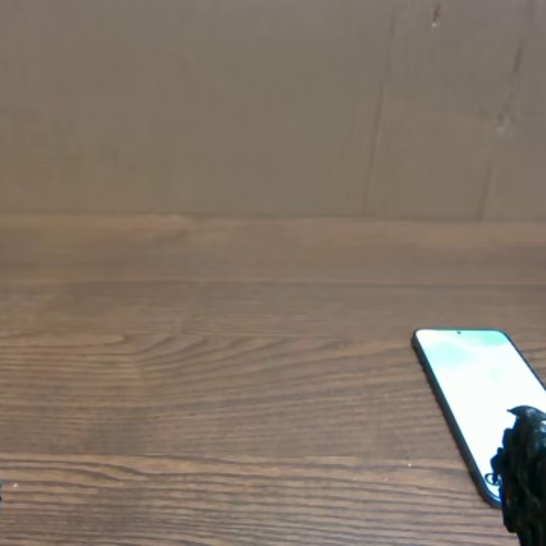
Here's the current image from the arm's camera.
On which side, left or right, of the fingers is the phone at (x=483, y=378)? Tell me briefly.
Right, that's it.

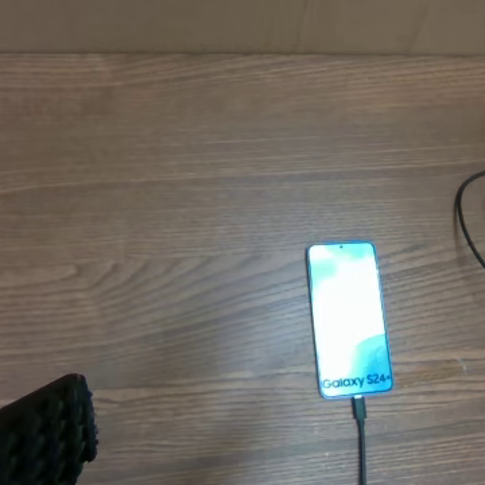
On which side, left or right, of the fingers is the phone? Tell me briefly.
Right, that's it.

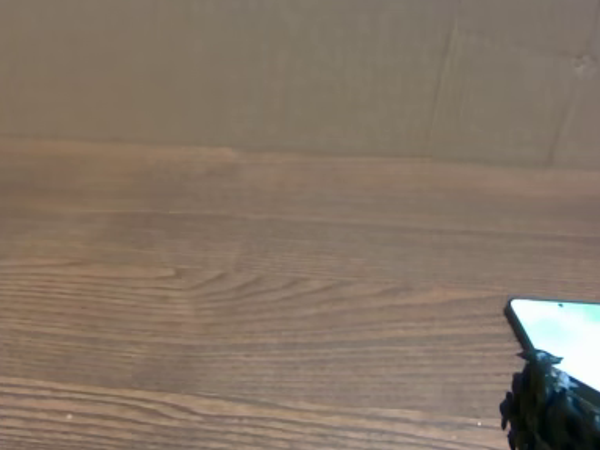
On which side, left or right, of the fingers is the phone at (x=578, y=330)? Tell me briefly.
Right, that's it.

